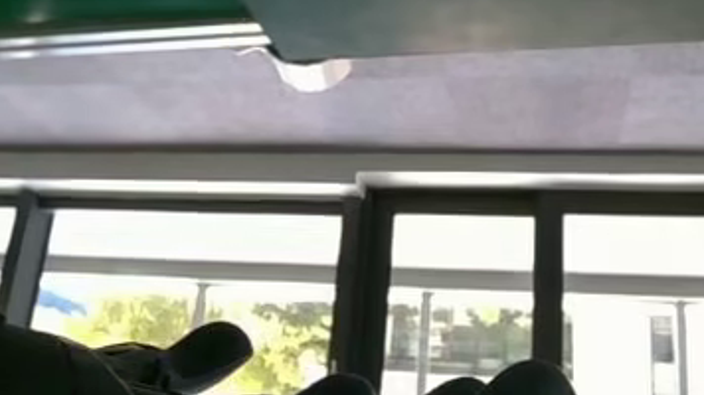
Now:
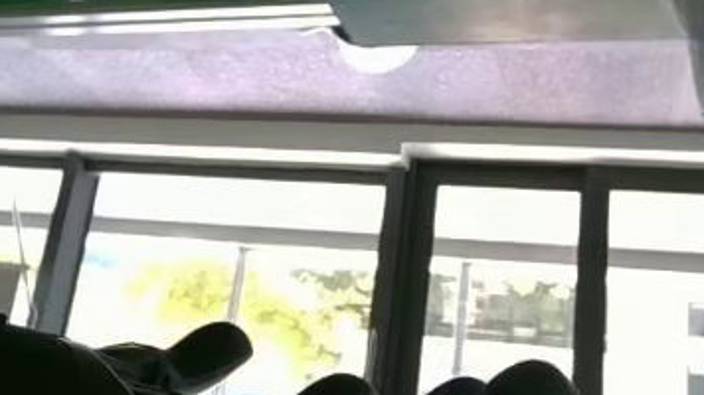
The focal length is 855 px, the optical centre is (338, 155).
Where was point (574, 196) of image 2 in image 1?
[528, 221]
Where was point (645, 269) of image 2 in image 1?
[604, 294]
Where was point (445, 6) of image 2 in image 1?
[375, 20]
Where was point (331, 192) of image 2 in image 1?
[287, 224]
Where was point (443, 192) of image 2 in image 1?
[400, 221]
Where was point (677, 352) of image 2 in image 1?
[640, 378]
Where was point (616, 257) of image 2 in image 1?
[573, 282]
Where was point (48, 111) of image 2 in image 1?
[0, 148]
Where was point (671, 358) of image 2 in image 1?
[635, 384]
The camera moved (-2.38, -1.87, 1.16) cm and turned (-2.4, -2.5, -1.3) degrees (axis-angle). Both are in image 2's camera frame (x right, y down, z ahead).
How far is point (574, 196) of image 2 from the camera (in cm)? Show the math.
In image 1: (528, 221)
Lens distortion: small
Corrected for the turn = (528, 221) rotated by (2.4, 2.5, 1.3) degrees = (566, 190)
Disparity in x = 566 - 574 = -8 px, too small to triangulate
Depth by eye ≈ 316.1 cm
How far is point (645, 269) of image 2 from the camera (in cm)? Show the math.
In image 1: (604, 294)
Lens distortion: small
Corrected for the turn = (604, 294) rotated by (2.4, 2.5, 1.3) degrees = (641, 266)
Disparity in x = 641 - 645 = -4 px, too small to triangulate
Depth by eye ≈ 305.0 cm
